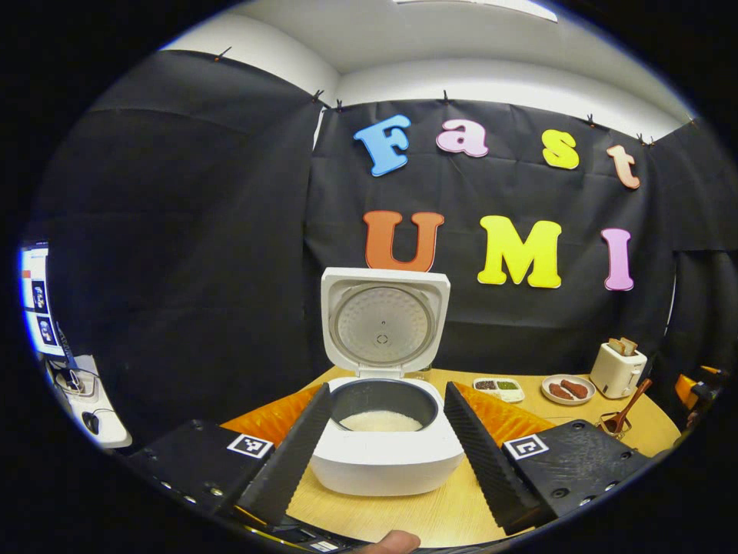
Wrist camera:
[INFO] the point at (x=234, y=355) distance from the rice cooker at (x=385, y=454) (metres): 0.757
[INFO] which farther the rice cooker at (x=385, y=454) or the point at (x=234, y=355): point at (x=234, y=355)
[INFO] sensor-to-point at (x=314, y=257) distance (metres): 0.994
[INFO] 3D distance between the point at (x=400, y=416) and the point at (x=220, y=422) (metres): 0.779
[INFO] farther object (the point at (x=551, y=201) | the point at (x=586, y=405)): point at (x=551, y=201)
[INFO] 3D distance between the point at (x=314, y=257) and the point at (x=551, y=201) (metres): 1.022
[INFO] closer one (the point at (x=400, y=416), the point at (x=593, y=325)): point at (x=400, y=416)
[INFO] the point at (x=220, y=422) distance to camera (metres): 0.664
